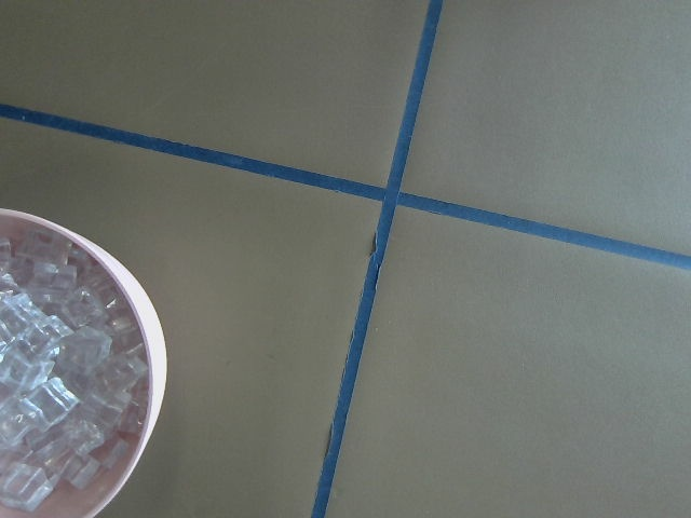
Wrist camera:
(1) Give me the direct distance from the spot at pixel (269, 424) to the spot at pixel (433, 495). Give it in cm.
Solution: Roughly 13.8 cm in a straight line.
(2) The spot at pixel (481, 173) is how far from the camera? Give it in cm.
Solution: About 38.1 cm.
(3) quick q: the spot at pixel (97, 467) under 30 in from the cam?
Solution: yes
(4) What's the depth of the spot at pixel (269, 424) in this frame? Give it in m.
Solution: Looks like 0.385 m.
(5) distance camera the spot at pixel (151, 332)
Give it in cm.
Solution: Close to 30.4 cm.
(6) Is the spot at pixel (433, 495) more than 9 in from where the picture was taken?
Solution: yes
